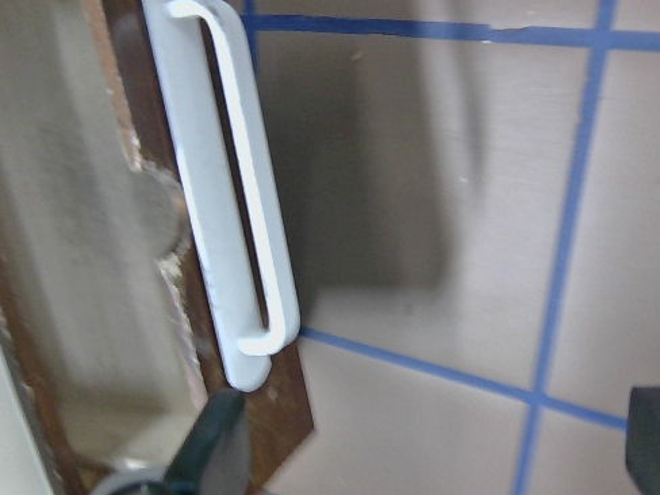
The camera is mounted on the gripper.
Where is the handle at (176,11) vertically relative to where my hand is pointing, in the wrist camera image, in inches?
4.5 in up.
can u tell if the handle at (176,11) is left or right of gripper
Left.
What is the remaining forward travel for the fingers to reach the handle at (176,11), in inches?
5.2 in.
